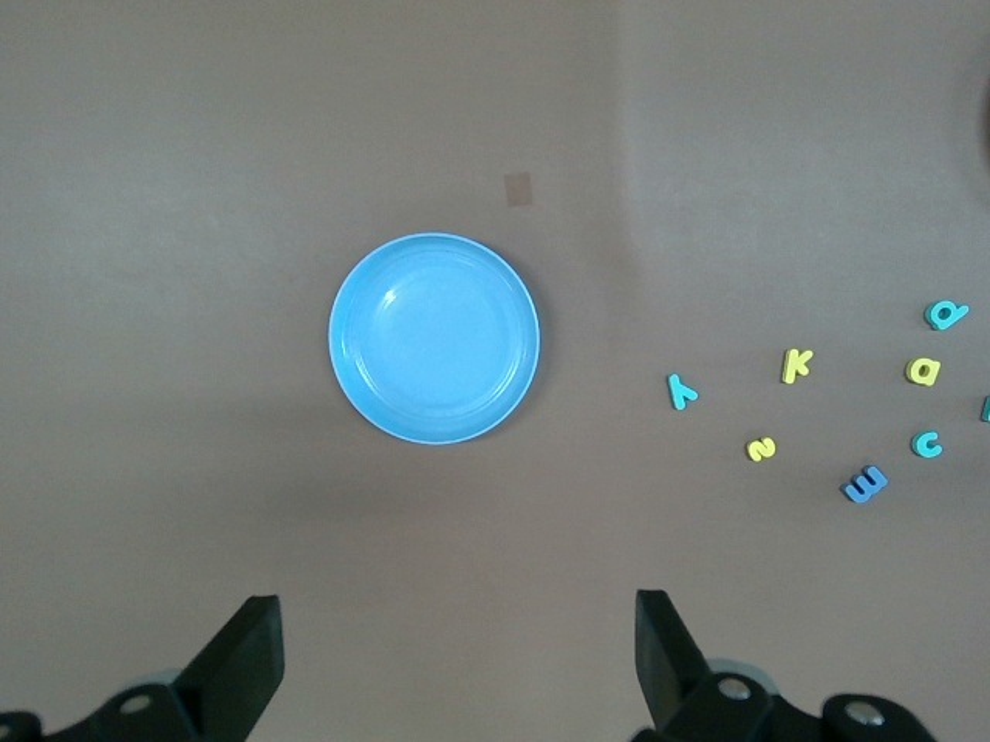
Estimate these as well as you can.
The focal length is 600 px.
(1) Can you tell how far the blue plate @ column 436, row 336 is from the camera (cm)?
Solution: 57.8 centimetres
(2) what's the side-to-side gap from the fingers to the blue plate
In cm, please.
Solution: 5.1 centimetres left
